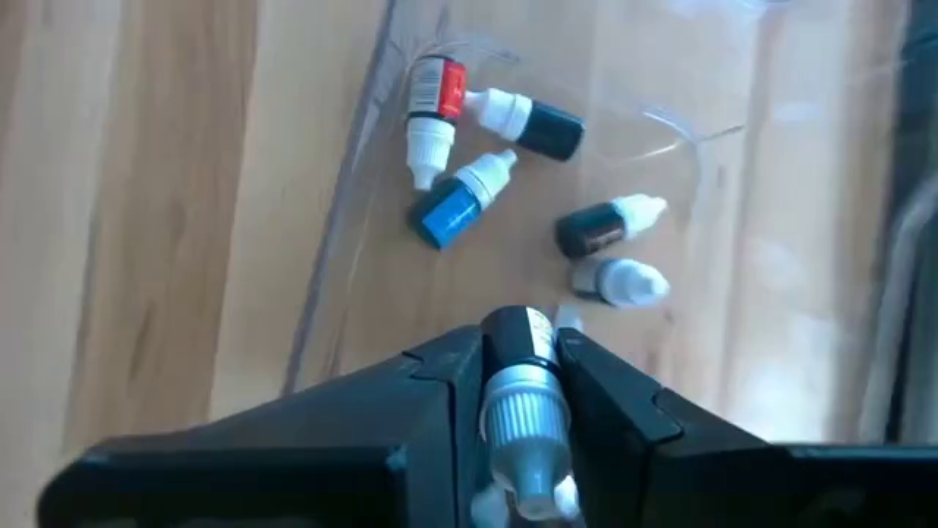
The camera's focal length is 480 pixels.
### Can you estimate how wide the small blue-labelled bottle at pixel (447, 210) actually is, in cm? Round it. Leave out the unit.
2

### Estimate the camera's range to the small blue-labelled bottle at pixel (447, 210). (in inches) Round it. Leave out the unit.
7

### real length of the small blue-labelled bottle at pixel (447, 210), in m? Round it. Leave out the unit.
0.05

